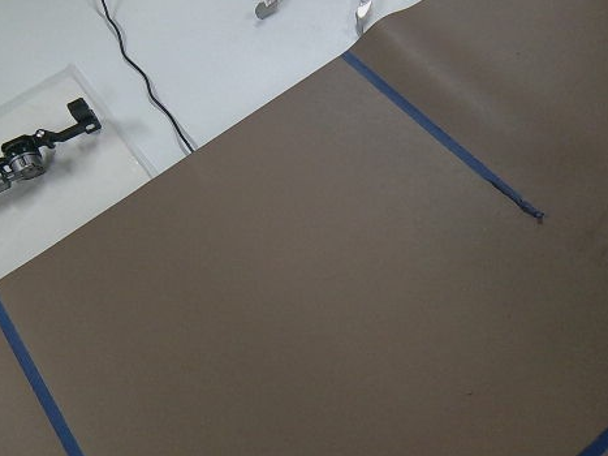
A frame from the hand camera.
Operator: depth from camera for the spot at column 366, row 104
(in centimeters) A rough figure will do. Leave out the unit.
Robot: 58
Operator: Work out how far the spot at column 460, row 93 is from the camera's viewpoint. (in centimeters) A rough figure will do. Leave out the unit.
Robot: 58
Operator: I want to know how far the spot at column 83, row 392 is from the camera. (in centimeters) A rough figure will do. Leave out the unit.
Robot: 47
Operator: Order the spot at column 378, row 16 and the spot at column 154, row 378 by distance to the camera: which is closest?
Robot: spot at column 154, row 378
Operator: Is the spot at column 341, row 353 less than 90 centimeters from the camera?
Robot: yes
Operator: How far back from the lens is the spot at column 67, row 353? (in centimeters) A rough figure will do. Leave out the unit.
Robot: 49
